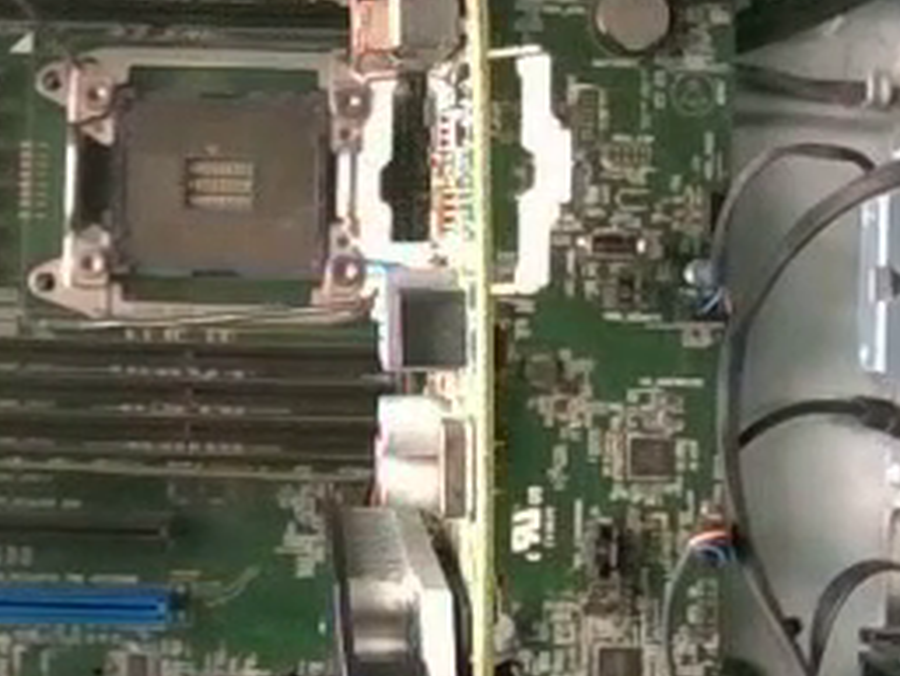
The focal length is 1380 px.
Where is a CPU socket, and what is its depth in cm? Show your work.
Position in the image: (211, 159)
Edges: (65, 179), (356, 193)
Size in pixels = sqrt((356 - 65)^2 + (193 - 179)^2) = 291 px
True size: about 8.0 cm
Depth = focal length * true size / size in pixels = 1380 * 8.0 / 291 = 37.9 cm
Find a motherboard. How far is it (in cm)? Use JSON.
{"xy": [33, 281], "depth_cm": 38.0}
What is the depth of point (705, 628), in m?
0.383
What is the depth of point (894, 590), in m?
0.394
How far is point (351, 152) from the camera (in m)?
0.378
